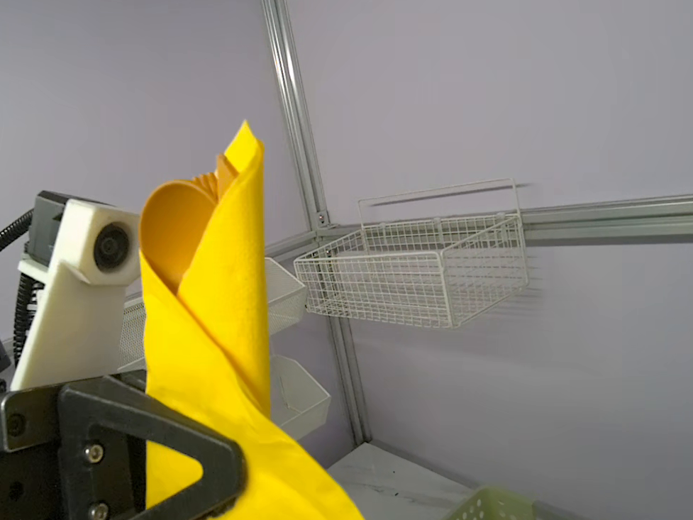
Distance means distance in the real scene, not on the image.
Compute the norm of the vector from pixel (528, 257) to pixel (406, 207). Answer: Around 18.6 cm, point to point.
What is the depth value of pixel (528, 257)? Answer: It's roughly 65.8 cm from the lens.
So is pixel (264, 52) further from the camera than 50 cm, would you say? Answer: yes
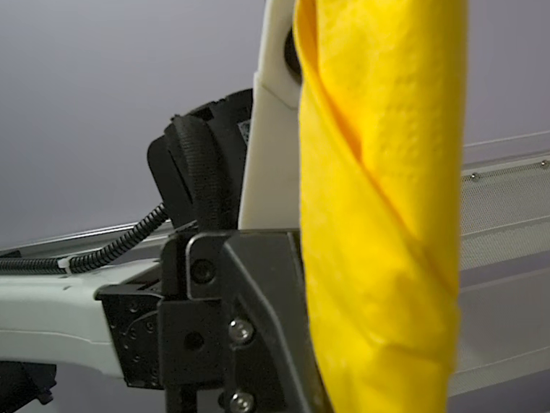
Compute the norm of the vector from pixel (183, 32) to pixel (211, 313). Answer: Around 54.1 cm, point to point.
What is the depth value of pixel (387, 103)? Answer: It's roughly 6.3 cm from the lens.
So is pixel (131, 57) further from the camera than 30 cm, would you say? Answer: yes
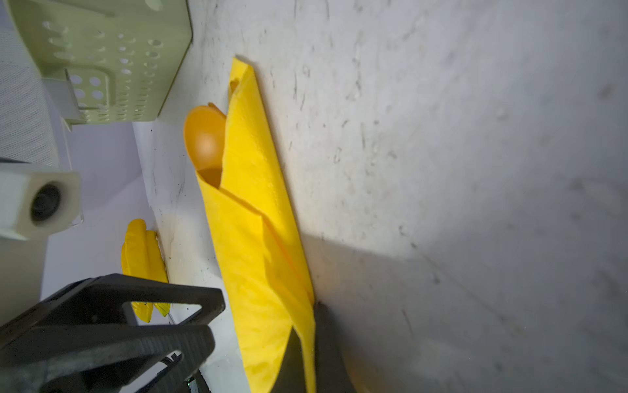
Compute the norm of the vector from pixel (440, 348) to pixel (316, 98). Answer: Around 8.2 cm, point to point.
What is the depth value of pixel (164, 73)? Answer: It's roughly 19.0 cm from the lens.
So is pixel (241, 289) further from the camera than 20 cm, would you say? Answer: no
